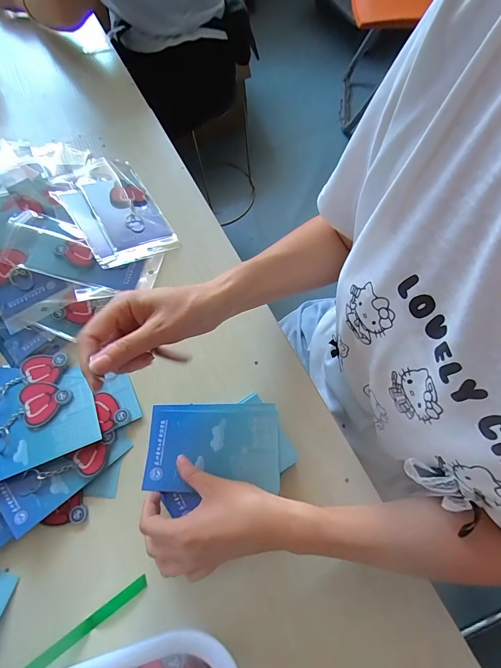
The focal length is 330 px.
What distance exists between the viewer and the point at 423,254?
23.0cm

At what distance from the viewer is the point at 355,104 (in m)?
1.69

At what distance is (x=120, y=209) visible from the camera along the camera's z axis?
0.49 metres

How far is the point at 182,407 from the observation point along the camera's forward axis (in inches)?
14.38

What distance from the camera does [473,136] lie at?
18.6 centimetres

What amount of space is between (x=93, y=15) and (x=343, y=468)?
94.9cm

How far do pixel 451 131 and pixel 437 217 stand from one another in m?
0.05

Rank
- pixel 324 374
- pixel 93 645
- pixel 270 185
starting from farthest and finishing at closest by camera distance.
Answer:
pixel 270 185
pixel 324 374
pixel 93 645

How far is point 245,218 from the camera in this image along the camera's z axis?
1507 mm

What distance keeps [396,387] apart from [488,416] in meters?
0.07

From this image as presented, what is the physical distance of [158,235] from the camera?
48.1cm

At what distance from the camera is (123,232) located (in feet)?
1.55

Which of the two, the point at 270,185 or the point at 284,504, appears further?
the point at 270,185

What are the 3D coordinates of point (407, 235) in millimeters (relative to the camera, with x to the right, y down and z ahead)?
(111, -70, 236)

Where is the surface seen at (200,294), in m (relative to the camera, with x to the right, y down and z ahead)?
(-0.043, -0.034, 0.289)

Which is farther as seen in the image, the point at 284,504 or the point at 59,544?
the point at 59,544

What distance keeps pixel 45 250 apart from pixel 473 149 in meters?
0.47

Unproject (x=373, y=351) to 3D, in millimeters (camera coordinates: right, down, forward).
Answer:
(111, 16, 299)

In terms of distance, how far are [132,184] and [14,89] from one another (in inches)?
19.84

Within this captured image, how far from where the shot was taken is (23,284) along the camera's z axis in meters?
0.43

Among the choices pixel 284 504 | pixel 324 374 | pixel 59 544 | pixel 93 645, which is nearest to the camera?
pixel 284 504

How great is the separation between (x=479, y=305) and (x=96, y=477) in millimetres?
389

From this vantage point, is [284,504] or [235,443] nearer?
[284,504]
